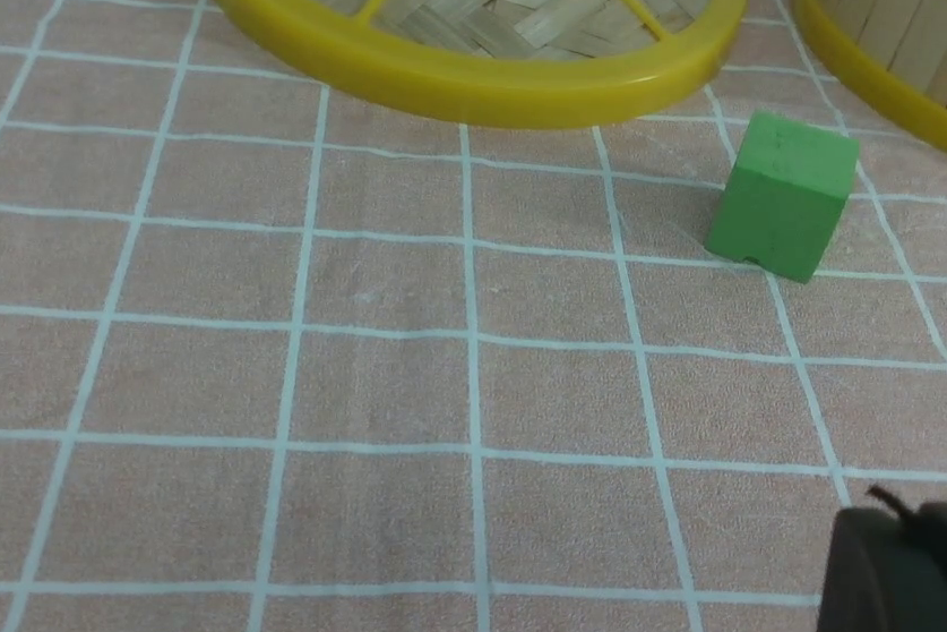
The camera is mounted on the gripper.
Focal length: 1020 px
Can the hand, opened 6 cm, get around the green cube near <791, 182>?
yep
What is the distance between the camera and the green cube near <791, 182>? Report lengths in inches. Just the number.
12.2
